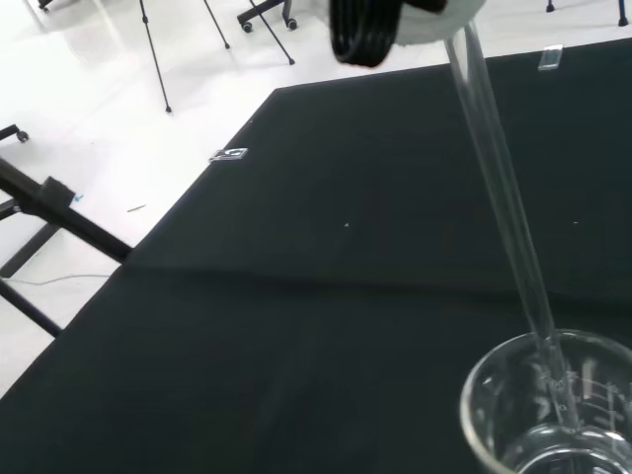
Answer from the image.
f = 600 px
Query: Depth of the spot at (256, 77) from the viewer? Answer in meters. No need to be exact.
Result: 2.92 m
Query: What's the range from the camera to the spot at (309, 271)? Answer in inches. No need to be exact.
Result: 19 in
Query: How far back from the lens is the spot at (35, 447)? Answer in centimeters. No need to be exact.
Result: 44 cm
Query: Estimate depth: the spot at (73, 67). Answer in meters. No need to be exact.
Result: 4.19 m
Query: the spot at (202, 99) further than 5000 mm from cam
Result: No
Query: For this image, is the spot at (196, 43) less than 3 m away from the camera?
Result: No
